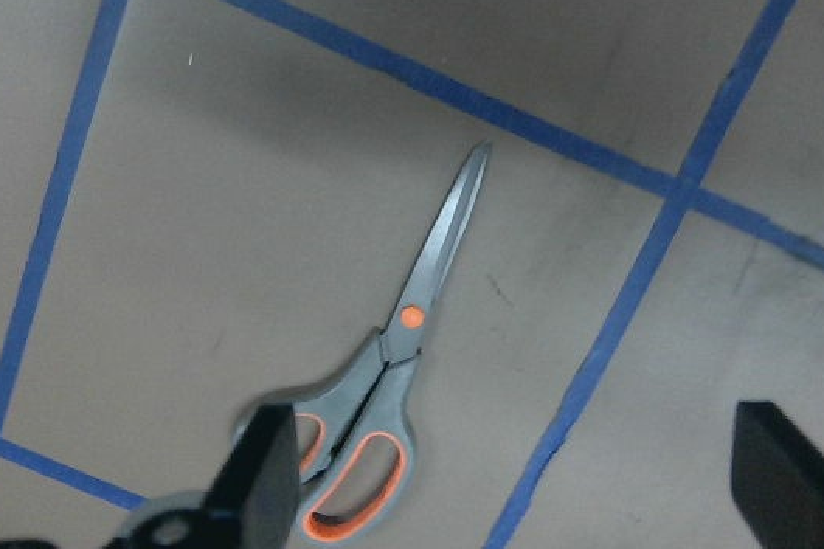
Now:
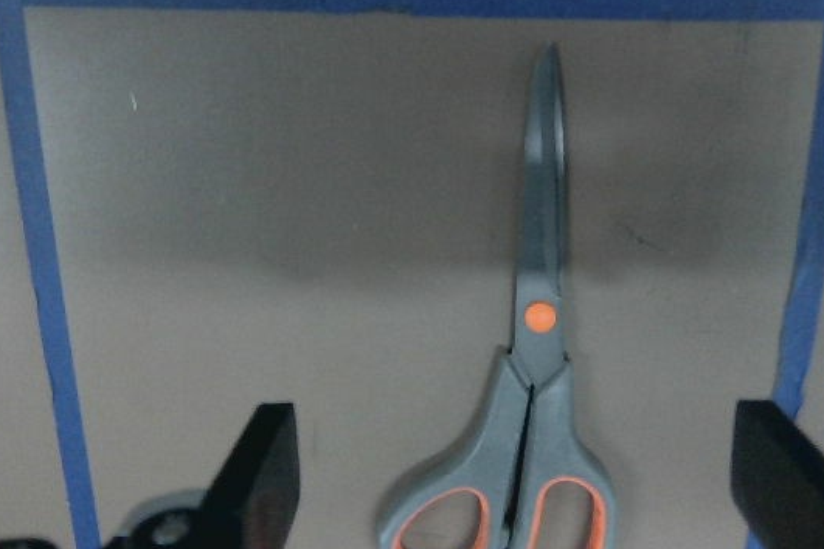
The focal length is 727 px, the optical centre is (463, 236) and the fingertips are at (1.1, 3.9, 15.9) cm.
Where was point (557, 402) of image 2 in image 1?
[401, 379]
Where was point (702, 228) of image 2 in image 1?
[542, 298]
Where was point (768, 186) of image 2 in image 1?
[594, 288]
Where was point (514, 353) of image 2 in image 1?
[385, 335]
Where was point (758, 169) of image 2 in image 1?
[591, 274]
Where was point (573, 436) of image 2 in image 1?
[402, 407]
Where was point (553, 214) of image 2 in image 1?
[447, 250]
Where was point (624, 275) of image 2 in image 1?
[479, 310]
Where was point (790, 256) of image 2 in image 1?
[591, 340]
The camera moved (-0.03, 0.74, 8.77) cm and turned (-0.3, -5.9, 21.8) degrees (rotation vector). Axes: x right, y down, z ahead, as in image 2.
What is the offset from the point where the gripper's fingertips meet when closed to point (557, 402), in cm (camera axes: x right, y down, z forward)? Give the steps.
In image 1: (401, 379)
Lens distortion: small
Corrected for the turn = (401, 379) rotated by (0.3, 5.9, -21.8) degrees = (531, 374)
Parallax in y = 374 - 402 = -28 px
Pixels from centre = 374 - 236 = 138 px
Depth = (focal length × move down - pixels from centre × move ahead) / parallax = (727 × 0.74 - 138 × 8.77) / (-28) = (537.98 - 1210.26) / (-28) = -672.28 / (-28) = 24.0 cm
Right of the camera = (x - centre x) × depth / focal length = (557 - 463) × 24.0 / 727 = 3.1 cm
Down from the camera = (y - centre y) × depth / focal length = (402 - 236) × 24.0 / 727 = 5.5 cm
From the fingertips = (right, down, depth) - fingertips = (3.1, 5.5, 24.0) - (1.1, 3.9, 15.9) = (2.0, 1.6, 8.1) cm
If I closed now, would that point be between the fingertips? no
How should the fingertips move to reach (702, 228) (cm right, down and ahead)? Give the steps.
In image 1: (542, 298)
Lens distortion: small
Corrected for the turn = (542, 298) rotated by (0.3, 5.9, -21.8) degrees = (634, 247)
Parallax in x = 634 - 702 = -68 px
Pixels from centre = 634 - 463 = 171 px
Depth = (focal length × move right - pixels from centre × move ahead) / parallax = (727 × (-0.03) - 171 × 8.77) / (-68) = (-21.81 - 1499.67) / (-68) = -1521.48 / (-68) = 22.4 cm
Right of the camera = (x - centre x) × depth / focal length = (702 - 463) × 22.4 / 727 = 7.4 cm
Down from the camera = (y - centre y) × depth / focal length = (228 - 236) × 22.4 / 727 = -0.2 cm
From the fingertips = (right, down, depth) - fingertips = (7.4, -0.2, 22.4) - (1.1, 3.9, 15.9) = (6.3, -4.1, 6.5) cm
If I closed now, would that point be between the fingertips? no
